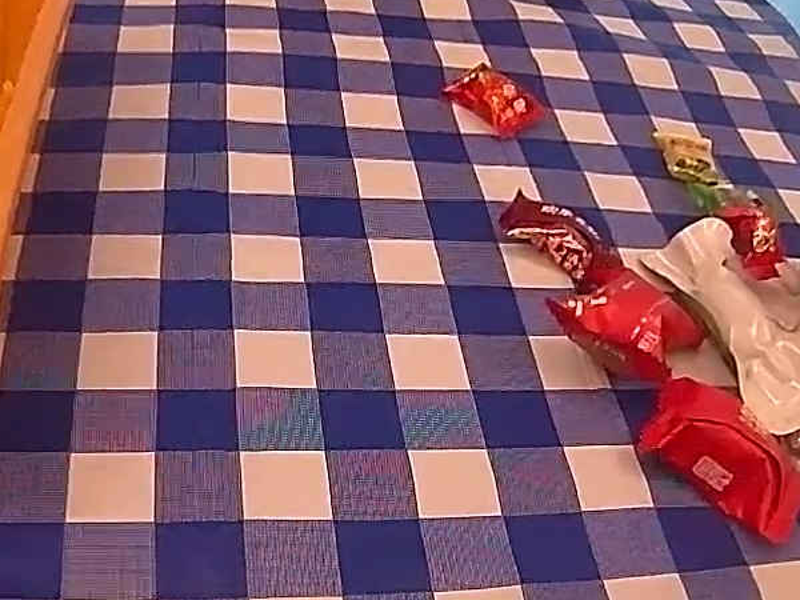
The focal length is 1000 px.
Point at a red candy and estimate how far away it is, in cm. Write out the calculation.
Pixel: (698, 431)
Edge pixels: (702, 492), (754, 424)
Apparent span = sqrt((754 - 702)**2 + (492 - 424)**2) = 86 px
Physical span ~ 3.0 cm
Distance from the camera = focal length * physical span / apparent span = 1000 * 3.0 / 86 = 34.9 cm
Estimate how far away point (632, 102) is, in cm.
51.7
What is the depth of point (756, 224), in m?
0.427
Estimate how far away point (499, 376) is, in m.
0.369
